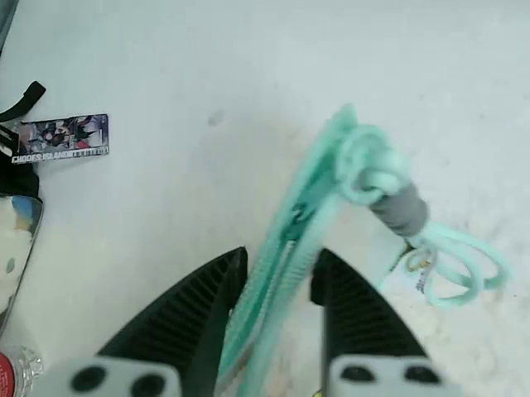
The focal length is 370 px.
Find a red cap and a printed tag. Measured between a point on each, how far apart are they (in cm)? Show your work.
Red cap: at (7, 365), depth: about 33.1 cm
Printed tag: at (62, 136), depth: about 40.8 cm
Difference in the image plane: about 21.8 cm
Depth difference = 40.8 - 33.1 = 7.7 cm
Distance = sqrt(difference in the image plane^2 + depth difference^2) = sqrt(21.8^2 + 7.7^2) = 23.1 cm
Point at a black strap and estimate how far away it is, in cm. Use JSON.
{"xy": [21, 102], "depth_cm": 45.5}
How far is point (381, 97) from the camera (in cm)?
32.8
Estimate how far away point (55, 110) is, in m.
0.459
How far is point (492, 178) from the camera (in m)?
0.285
